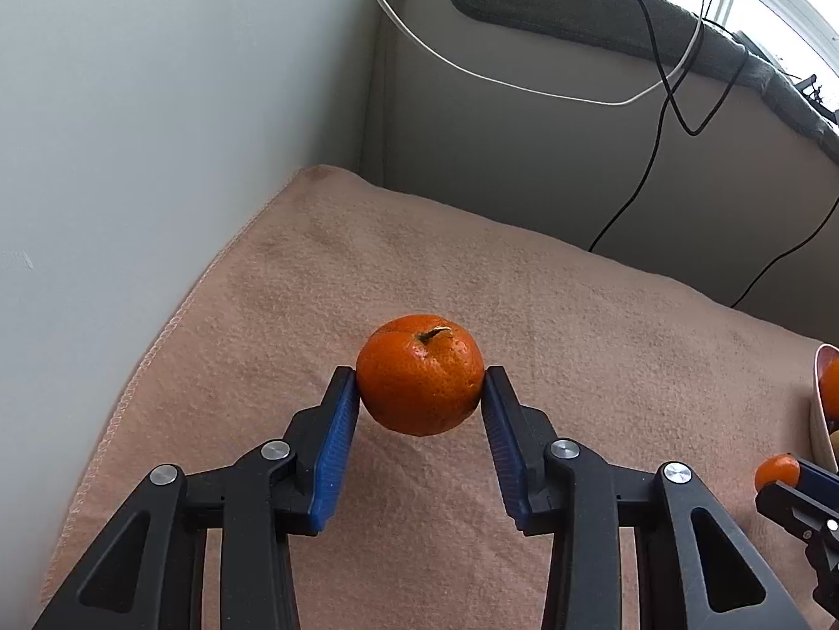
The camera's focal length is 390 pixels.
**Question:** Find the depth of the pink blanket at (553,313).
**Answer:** Estimated at 19.8 centimeters.

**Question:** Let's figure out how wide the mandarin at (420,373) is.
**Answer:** Somewhere near 3.8 centimeters.

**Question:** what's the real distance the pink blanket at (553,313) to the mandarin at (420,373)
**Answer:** Somewhere around 11.9 centimeters.

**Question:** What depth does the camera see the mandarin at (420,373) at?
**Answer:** Estimated at 10.4 centimeters.

